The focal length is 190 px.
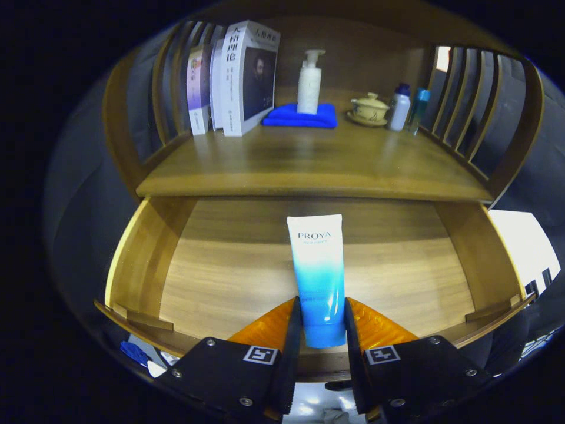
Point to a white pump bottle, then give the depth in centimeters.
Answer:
(309, 82), 28.6 centimeters

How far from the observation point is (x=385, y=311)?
18.8 cm

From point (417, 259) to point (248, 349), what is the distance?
28.7cm

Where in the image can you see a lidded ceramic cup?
(370, 108)

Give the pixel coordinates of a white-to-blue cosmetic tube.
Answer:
(317, 268)

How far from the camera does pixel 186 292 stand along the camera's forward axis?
0.220 m

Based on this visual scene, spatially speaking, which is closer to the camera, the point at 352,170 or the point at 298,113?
the point at 352,170

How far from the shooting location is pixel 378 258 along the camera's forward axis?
248mm

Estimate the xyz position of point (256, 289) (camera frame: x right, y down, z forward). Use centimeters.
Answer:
(-3.7, 11.1, 22.7)

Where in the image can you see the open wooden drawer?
[140,264]

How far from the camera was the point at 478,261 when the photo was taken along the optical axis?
173 mm

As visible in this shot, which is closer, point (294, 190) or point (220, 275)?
point (294, 190)

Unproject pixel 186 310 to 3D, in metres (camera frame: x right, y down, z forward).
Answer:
(-0.136, 0.144, 0.201)

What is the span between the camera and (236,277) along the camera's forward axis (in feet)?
0.789

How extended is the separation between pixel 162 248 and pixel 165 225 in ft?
0.128

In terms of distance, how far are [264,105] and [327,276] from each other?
0.377 m

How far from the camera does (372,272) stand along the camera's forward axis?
23.4 cm

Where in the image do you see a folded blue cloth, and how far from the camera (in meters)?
(298, 118), 0.318 meters

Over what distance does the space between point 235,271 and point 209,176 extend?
144 millimetres

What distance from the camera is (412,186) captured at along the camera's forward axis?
7.46 inches

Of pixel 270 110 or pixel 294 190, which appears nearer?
pixel 294 190

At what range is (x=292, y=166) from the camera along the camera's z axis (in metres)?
0.223

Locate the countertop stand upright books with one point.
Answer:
(236, 76)
